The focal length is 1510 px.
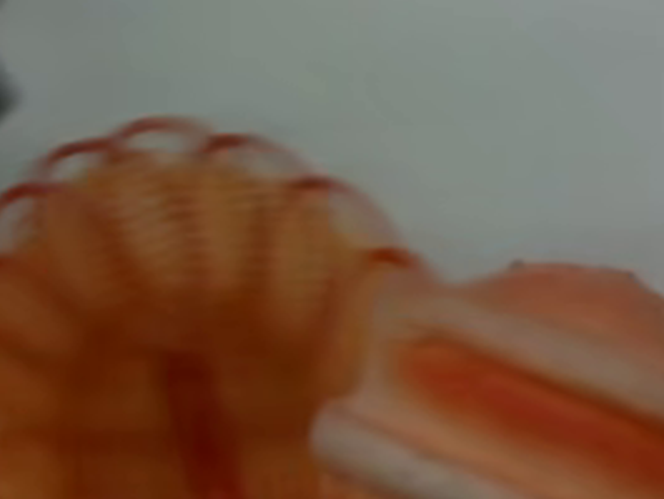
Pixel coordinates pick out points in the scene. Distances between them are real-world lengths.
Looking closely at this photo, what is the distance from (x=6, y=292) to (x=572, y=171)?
19.0 centimetres

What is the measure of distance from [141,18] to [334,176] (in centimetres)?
9.6

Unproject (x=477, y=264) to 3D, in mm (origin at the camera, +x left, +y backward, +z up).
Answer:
(-44, -469, -4)

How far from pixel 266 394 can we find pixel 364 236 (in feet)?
0.220

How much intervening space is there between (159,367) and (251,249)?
0.138 ft

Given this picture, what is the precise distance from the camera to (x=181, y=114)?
49.8 cm

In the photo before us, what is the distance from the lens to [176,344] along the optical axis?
430mm

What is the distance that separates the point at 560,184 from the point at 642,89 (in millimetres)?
53

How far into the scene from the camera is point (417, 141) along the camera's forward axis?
498mm

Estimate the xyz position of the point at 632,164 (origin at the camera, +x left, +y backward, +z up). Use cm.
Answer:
(-9.6, -49.8, 2.8)

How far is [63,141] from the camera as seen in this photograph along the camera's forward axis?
48.8 centimetres

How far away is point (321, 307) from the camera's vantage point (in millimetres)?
432

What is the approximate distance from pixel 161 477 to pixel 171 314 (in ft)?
0.150

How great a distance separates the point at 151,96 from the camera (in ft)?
1.646

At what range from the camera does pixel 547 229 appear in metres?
0.479

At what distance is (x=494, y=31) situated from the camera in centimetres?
53.1

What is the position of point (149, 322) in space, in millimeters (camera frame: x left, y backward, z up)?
(51, -427, -21)

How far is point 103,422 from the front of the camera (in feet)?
1.364
